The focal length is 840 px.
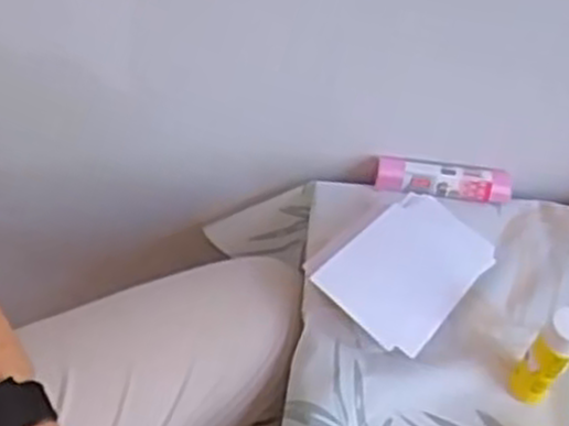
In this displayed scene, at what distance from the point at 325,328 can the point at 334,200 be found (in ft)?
0.437

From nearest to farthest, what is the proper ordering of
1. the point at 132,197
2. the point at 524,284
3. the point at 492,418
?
the point at 492,418, the point at 524,284, the point at 132,197

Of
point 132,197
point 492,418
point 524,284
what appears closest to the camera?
point 492,418

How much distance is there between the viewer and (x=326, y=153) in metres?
0.783

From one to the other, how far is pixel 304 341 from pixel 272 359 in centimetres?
2.9

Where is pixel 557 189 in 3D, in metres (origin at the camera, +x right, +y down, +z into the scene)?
(0.255, -0.023, 0.801)

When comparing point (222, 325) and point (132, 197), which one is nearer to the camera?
point (222, 325)

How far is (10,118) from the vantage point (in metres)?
0.777

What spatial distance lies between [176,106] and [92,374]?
0.809ft

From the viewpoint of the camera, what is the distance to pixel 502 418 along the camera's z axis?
0.669 meters

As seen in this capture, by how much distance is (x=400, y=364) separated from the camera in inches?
26.65

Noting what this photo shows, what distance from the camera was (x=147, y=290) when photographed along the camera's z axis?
686 mm

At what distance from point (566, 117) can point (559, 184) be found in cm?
8.2

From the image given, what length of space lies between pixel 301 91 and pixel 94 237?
0.283 m

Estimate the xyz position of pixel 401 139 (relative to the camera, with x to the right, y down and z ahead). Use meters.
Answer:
(0.106, -0.068, 0.768)

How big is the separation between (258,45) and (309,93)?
0.068 metres

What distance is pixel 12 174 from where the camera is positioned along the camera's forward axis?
0.818 metres

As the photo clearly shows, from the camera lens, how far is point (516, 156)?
2.561 ft

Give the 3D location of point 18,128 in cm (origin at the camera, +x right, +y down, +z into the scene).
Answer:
(-25.2, -8.0, 78.4)

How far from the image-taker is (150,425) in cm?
64.2

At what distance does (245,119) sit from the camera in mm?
755

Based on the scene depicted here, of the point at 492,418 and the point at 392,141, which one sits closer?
the point at 492,418
